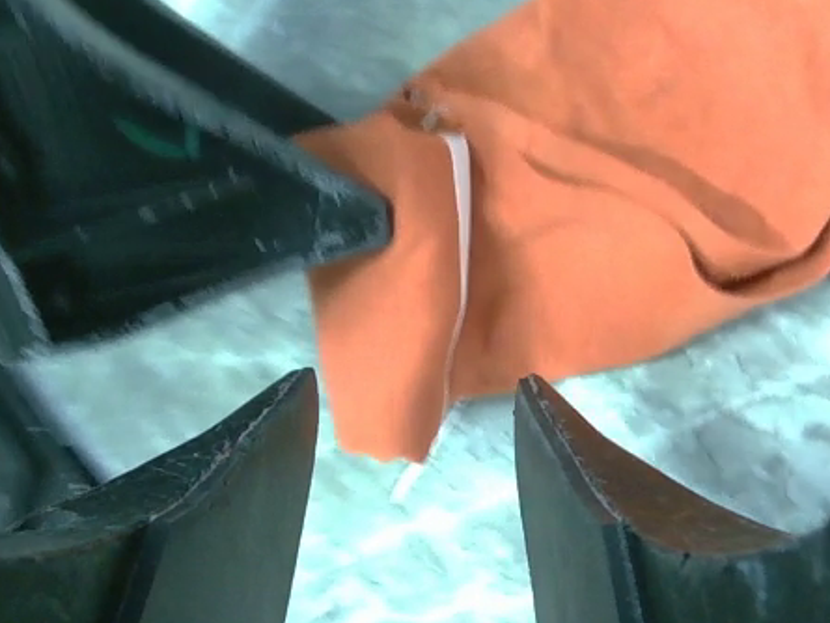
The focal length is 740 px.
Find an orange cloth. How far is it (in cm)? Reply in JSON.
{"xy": [674, 116], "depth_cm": 16.8}
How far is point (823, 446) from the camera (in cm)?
16.6
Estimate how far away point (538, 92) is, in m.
0.183
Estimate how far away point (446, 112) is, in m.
0.191
